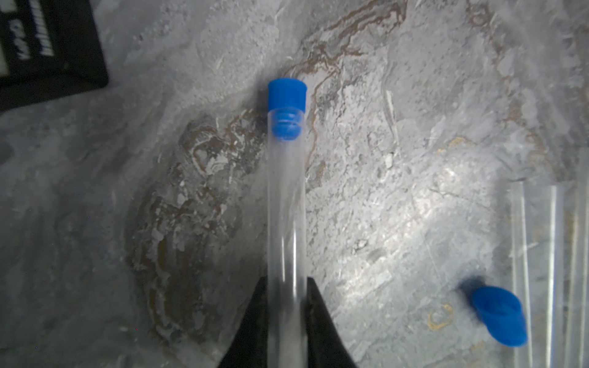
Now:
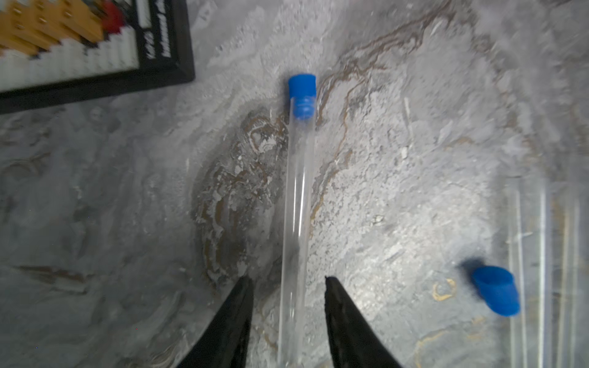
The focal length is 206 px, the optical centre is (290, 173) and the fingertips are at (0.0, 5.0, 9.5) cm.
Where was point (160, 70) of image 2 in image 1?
[41, 75]
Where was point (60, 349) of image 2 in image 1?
out of view
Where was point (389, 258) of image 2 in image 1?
[376, 289]
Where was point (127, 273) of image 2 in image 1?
[52, 341]
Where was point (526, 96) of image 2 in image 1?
[531, 80]
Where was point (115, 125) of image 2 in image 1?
[6, 154]
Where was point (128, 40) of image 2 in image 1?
out of view
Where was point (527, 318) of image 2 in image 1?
[533, 338]
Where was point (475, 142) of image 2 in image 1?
[473, 141]
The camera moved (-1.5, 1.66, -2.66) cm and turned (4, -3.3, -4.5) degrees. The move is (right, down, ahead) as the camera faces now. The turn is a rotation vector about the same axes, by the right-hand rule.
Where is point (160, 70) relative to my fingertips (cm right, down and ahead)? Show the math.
Match in image 1: (41, 75)
Lens distortion: small
Corrected for the turn = (41, 75) rotated by (-4, 3.3, 4.5) degrees = (82, 81)
Shift in x = 82 − 160 = -78 px
Pixels from centre = 82 − 290 = -208 px
Depth = (focal length × move right − pixels from centre × move ahead) / shift = (206 × (-1.5) − (-208) × (-2.66)) / (-78) = (-309 − 553.28) / (-78) = -862.28 / (-78) = 11.1 cm
Right of the camera ≈ -7.0 cm
Down from the camera ≈ -5.2 cm
From the fingertips = (right, down, depth) − fingertips = (-7.0, -5.2, 11.1) − (0.0, 5.0, 9.5) = (-7.0, -10.2, 1.6) cm
Between the fingers? no
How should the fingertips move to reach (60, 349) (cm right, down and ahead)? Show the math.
Match in image 1: out of view, so can't triangulate
Depth ≈ 13.1 cm
Right of the camera ≈ -14.6 cm
Down from the camera ≈ 10.5 cm
From the fingertips = (right, down, depth) − fingertips = (-14.6, 10.5, 13.1) − (0.0, 5.0, 9.5) = (-14.6, 5.5, 3.6) cm
Between the fingers? no
